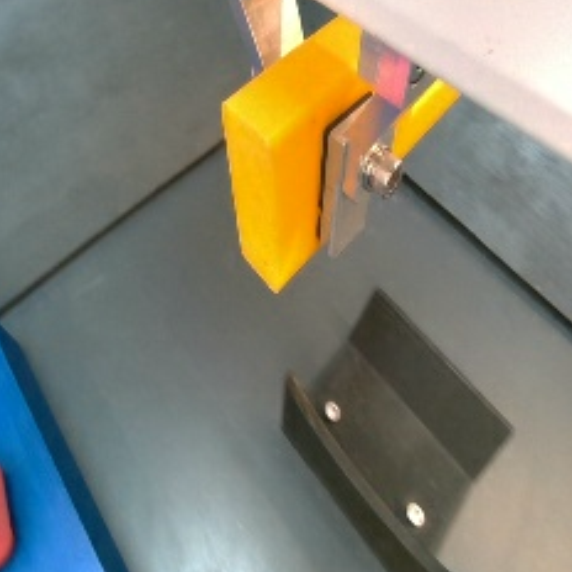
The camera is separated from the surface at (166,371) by 305 mm.
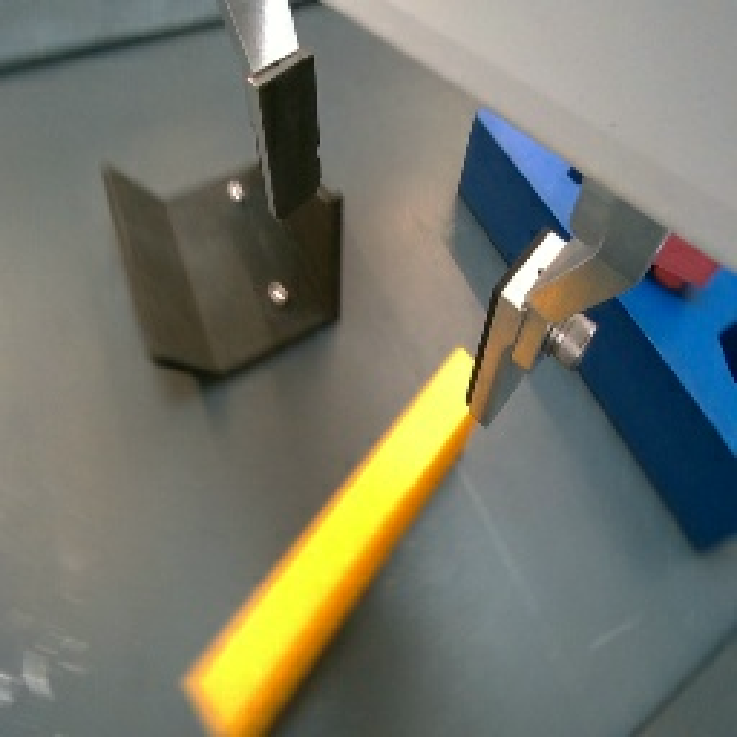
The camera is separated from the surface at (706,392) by 212 mm.
